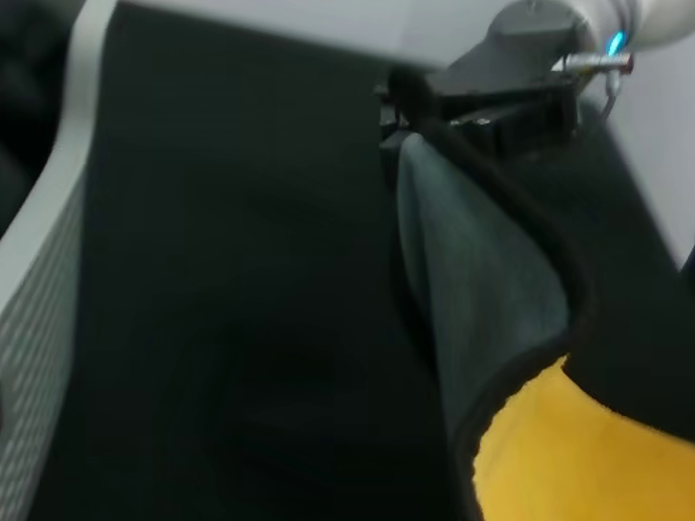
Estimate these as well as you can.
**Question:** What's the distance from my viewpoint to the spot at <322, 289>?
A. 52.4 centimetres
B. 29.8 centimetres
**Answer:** A

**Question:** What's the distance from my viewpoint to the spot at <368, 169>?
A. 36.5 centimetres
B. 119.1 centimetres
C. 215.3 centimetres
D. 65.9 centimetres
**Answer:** D

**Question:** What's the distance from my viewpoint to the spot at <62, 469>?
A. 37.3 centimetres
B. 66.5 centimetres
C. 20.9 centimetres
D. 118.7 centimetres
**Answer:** A

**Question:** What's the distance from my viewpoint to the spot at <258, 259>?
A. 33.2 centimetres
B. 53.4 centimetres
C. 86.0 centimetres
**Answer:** B

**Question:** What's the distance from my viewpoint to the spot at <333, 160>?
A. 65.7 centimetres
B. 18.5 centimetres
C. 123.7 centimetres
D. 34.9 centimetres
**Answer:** A

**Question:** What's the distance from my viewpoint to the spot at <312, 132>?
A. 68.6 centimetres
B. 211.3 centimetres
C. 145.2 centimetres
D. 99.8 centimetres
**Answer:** A

